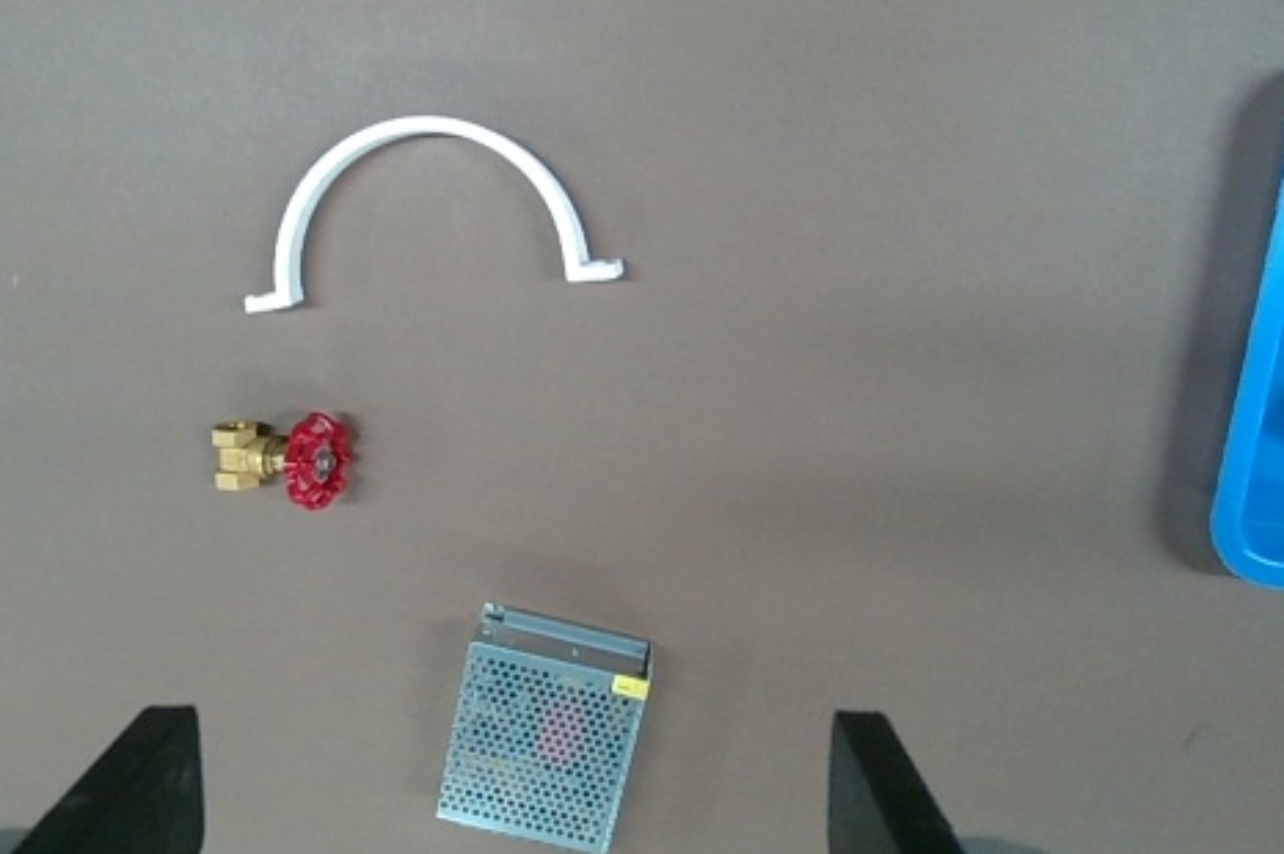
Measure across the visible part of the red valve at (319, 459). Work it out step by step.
True size ≈ 5.1 cm
Endpoints: (319, 411), (319, 508)
Apparent size = 508 − 411 = 97 px
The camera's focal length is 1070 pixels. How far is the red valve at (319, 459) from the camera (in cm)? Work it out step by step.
Depth = focal length × true size / apparent size = 1070 × 5.1 / 97 = 56.3 cm
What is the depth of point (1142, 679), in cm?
58.3
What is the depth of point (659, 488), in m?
0.587
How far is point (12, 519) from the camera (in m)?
0.622
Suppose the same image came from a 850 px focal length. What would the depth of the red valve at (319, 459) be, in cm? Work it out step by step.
Depth = focal length × true size / apparent size = 850 × 5.1 / 97 = 44.7 cm
